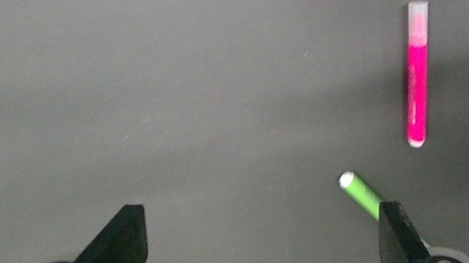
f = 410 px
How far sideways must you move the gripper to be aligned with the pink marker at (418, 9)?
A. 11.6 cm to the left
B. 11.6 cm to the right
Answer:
B. 11.6 cm to the right
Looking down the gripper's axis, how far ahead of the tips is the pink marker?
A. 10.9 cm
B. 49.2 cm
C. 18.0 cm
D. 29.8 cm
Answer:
C. 18.0 cm
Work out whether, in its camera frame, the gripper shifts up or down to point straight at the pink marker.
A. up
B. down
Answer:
A. up
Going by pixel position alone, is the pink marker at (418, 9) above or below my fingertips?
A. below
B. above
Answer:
B. above
